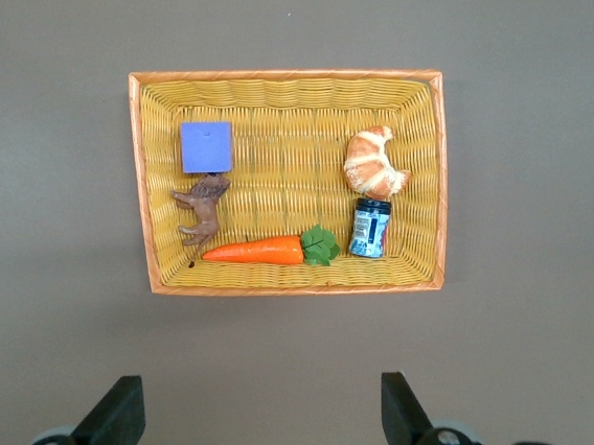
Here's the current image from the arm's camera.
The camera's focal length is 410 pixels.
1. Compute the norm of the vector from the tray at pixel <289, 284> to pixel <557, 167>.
Going straight from the tray at pixel <289, 284> to pixel <557, 167> covers 0.428 m.
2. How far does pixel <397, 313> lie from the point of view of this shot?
The camera sees pixel <397, 313> at a depth of 0.609 m.
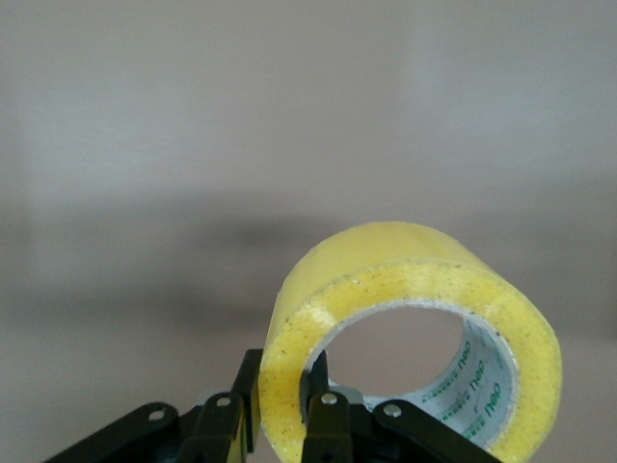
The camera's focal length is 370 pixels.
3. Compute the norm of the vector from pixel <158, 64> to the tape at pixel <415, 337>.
Going straight from pixel <158, 64> to the tape at pixel <415, 337> covers 0.372 m.
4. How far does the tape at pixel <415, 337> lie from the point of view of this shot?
The camera sees the tape at pixel <415, 337> at a depth of 0.381 m.
